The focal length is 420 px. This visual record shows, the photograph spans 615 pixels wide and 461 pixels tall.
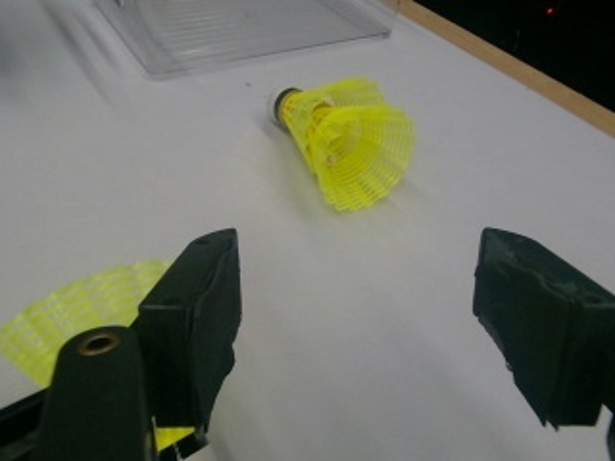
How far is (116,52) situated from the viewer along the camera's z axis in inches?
13.34

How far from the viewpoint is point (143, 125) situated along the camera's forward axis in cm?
28.1

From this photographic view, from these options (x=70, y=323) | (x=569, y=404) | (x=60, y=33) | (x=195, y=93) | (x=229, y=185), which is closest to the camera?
(x=569, y=404)

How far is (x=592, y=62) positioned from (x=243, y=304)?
162.7 centimetres

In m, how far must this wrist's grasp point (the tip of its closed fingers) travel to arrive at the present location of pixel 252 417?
0.10

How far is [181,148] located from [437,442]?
218 millimetres

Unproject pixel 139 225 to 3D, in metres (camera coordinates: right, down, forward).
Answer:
(-0.089, -0.003, 0.226)

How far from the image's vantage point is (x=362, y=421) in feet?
0.56

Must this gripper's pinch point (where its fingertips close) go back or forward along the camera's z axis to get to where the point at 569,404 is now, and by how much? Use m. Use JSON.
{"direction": "back", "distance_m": 0.043}

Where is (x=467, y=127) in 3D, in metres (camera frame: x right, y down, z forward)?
(0.129, -0.083, 0.331)

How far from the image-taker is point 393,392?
0.593 ft

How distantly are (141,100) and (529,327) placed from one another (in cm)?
29.7

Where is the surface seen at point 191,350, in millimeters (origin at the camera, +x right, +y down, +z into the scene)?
(-19, 19, 68)

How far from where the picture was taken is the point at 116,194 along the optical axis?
0.781 feet

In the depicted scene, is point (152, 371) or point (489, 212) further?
point (489, 212)

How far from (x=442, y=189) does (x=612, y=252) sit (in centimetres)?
11.2

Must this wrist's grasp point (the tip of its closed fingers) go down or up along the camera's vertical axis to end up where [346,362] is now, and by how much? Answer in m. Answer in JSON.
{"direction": "down", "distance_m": 0.053}

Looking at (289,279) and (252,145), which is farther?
(252,145)

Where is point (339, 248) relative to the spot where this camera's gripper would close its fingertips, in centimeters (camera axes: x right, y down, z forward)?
(0.5, 0.4, 11.9)

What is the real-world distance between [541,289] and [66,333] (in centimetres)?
13.0

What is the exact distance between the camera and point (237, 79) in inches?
13.17

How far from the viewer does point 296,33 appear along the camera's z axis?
403 millimetres

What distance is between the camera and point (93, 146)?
0.26 m

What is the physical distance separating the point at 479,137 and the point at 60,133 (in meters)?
0.30

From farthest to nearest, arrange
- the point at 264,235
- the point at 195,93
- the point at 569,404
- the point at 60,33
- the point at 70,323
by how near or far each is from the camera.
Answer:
the point at 60,33 > the point at 195,93 > the point at 264,235 > the point at 70,323 > the point at 569,404

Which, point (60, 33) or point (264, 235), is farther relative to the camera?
point (60, 33)

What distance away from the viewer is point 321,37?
0.40m
